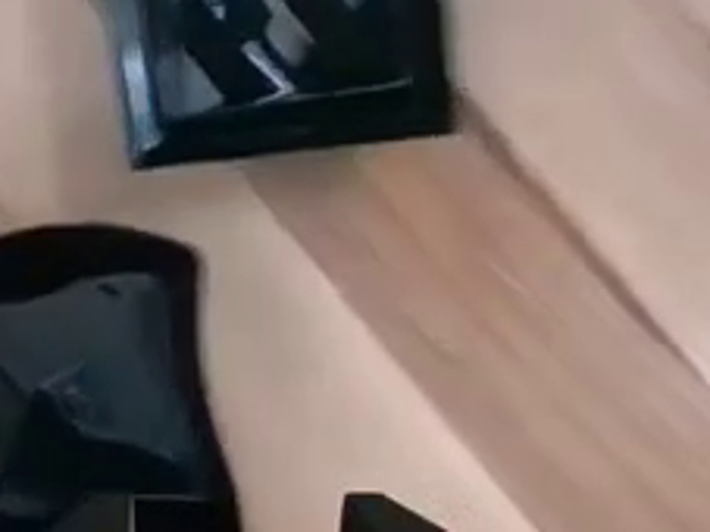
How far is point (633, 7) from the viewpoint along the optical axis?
0.196 m

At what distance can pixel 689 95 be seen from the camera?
0.198 m

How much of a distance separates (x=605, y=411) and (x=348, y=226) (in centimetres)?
6.2

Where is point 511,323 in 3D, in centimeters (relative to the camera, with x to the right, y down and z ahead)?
(2.9, 1.2, 21.0)

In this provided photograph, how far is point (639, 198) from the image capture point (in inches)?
7.98

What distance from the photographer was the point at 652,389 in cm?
20.9

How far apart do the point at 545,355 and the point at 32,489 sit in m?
0.108

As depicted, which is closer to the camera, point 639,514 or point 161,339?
point 161,339

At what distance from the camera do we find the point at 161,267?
0.185 m

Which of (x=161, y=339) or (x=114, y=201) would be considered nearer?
(x=161, y=339)

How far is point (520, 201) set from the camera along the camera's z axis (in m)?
0.205

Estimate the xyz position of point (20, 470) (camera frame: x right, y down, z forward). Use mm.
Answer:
(-70, 43, 203)

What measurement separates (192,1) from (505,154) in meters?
0.067

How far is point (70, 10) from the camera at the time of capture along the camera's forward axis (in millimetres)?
207

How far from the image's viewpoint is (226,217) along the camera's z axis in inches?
8.34
